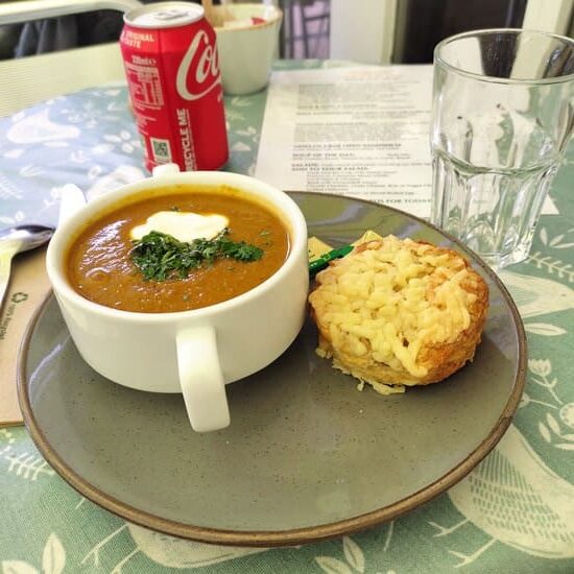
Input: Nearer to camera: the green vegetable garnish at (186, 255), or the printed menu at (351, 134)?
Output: the green vegetable garnish
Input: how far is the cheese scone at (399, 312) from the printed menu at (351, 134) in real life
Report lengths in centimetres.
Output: roughly 31.1 cm
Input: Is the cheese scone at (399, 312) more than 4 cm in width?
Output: yes
